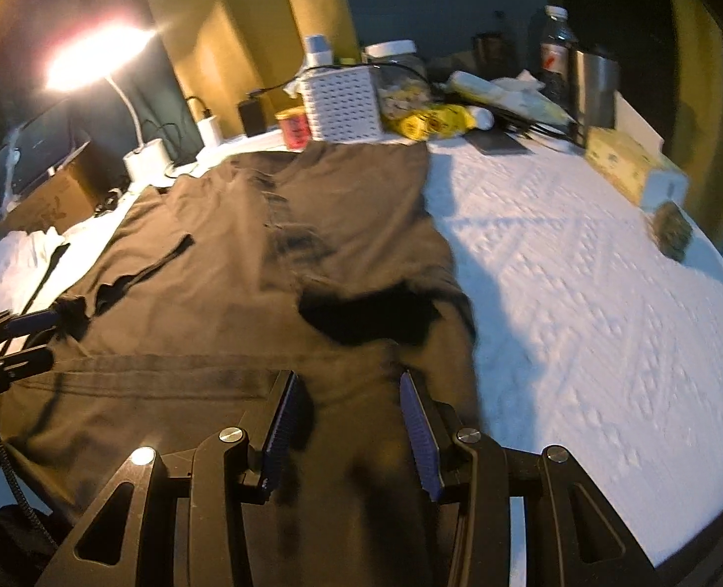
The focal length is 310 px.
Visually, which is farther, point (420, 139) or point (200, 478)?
point (420, 139)

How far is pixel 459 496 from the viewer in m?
0.062

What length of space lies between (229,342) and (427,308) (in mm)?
121

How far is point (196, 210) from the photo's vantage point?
329 mm

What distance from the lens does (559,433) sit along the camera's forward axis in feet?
0.373

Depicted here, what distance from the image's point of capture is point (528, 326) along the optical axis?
0.159m

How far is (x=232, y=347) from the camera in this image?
0.175 meters

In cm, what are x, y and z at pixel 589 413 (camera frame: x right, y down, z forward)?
(11.6, 6.0, 11.5)

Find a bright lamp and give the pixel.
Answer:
[100,63]

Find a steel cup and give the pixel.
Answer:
(596, 92)

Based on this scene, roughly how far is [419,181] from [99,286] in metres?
0.348

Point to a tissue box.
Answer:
[631,167]

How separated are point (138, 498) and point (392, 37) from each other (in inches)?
30.76

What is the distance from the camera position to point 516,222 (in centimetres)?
22.6

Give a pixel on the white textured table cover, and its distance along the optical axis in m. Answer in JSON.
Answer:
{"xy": [576, 296], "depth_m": 0.165}

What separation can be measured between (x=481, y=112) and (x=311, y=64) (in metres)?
0.249

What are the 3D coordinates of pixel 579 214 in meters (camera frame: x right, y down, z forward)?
(0.200, -0.072, 0.222)

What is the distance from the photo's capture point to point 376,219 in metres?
0.239

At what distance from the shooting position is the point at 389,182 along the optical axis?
0.918 ft

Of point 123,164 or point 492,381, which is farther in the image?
point 123,164

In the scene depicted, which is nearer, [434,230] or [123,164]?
[434,230]

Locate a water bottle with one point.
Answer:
[554, 48]
